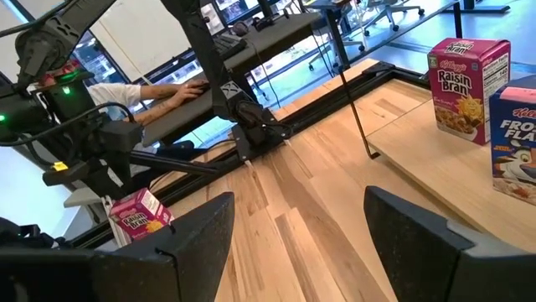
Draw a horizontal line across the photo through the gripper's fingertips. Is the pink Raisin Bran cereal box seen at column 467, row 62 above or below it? above
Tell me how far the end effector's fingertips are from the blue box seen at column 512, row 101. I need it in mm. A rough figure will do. 230 millimeters
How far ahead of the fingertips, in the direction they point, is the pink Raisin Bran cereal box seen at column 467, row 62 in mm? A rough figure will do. 226 millimeters
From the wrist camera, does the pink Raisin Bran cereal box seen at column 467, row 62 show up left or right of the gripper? right
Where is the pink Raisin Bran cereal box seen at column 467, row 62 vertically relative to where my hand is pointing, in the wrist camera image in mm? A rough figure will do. 43 millimeters up
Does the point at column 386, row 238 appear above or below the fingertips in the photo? below
